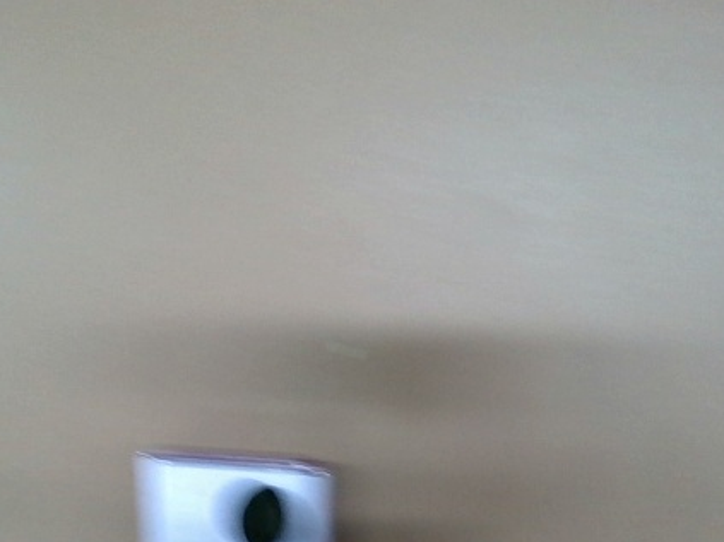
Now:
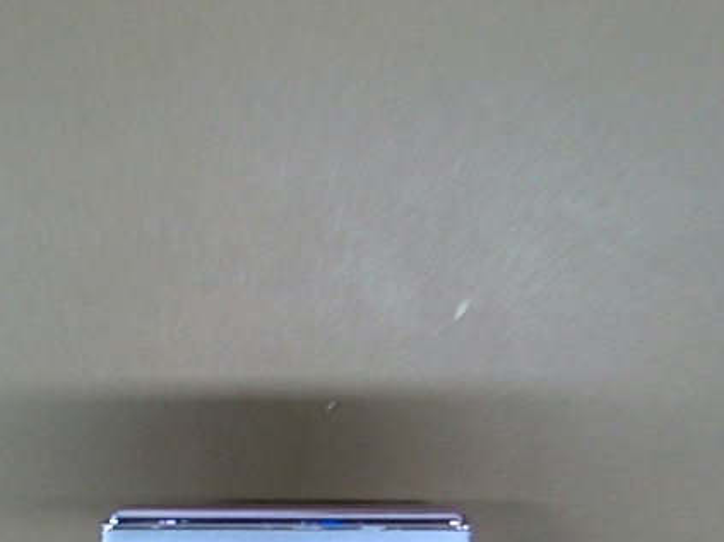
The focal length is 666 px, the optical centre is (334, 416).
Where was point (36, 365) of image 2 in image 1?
[109, 362]
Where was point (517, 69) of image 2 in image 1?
[366, 214]
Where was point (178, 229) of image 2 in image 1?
[183, 294]
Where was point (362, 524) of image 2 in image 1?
[261, 461]
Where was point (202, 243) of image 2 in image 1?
[195, 303]
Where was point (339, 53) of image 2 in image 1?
[269, 202]
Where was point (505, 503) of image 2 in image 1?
[354, 455]
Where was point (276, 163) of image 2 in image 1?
[234, 261]
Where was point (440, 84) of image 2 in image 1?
[323, 221]
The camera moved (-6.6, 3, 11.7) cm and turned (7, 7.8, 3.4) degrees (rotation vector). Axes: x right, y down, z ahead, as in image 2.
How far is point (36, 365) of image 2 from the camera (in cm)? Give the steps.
Match in image 1: (109, 362)
Lens distortion: small
Corrected for the turn = (109, 362) rotated by (-7, -7.8, -3.4) degrees = (2, 460)
Disparity in y = 460 − 365 = 95 px
Pixels from centre = 460 − 416 = 44 px
Depth = (focal length × move down − pixels from centre × move ahead) ÷ disparity = (666 × 3 − 44 × 11.7) ÷ 95 = (1998 − 514.8) ÷ 95 = 1483.2 ÷ 95 = 15.6 cm
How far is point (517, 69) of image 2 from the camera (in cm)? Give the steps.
Match in image 1: (366, 214)
Lens distortion: small
Corrected for the turn = (366, 214) rotated by (-7, -7.8, -3.4) degrees = (266, 301)
Disparity in x = 266 − 517 = -251 px
Pixels from centre = 266 − 334 = -68 px
Depth = (focal length × move right − pixels from centre × move ahead) ÷ disparity = (666 × (-6.6) − (-68) × 11.7) ÷ (-251) = (-4395.6 − (-795.6)) ÷ (-251) = -3600 ÷ (-251) = 14.3 cm
